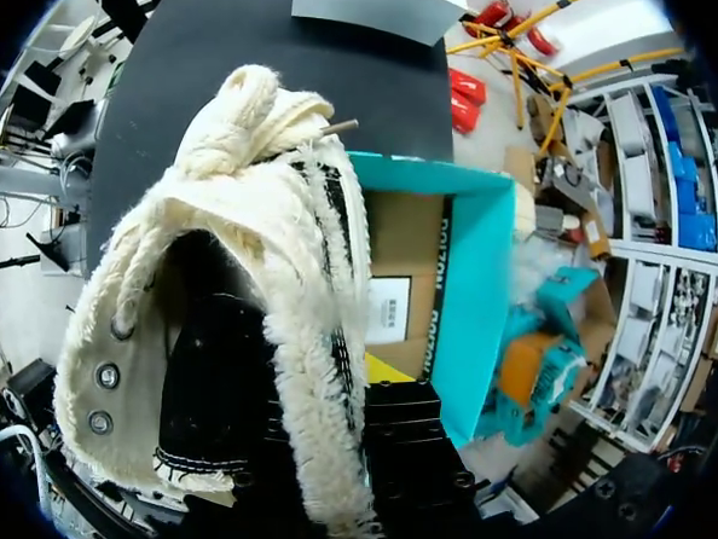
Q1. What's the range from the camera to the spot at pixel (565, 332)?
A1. About 40.2 inches.

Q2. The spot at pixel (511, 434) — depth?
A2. 43.2 inches from the camera.

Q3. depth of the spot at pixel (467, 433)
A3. Estimated at 12.6 inches.

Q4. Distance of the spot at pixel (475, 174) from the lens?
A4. Around 10.2 inches.

